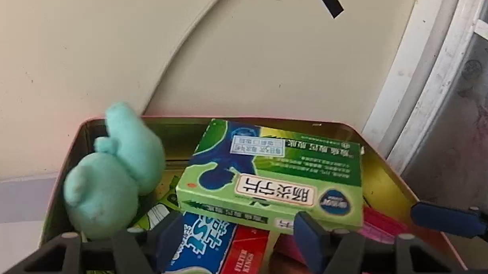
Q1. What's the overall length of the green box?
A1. Probably 12.5 centimeters.

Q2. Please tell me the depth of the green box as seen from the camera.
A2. The camera is 20.6 centimeters from the green box.

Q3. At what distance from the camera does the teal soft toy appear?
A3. 21.0 centimeters from the camera.

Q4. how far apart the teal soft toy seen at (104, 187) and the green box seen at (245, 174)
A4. Somewhere around 10.8 centimeters.

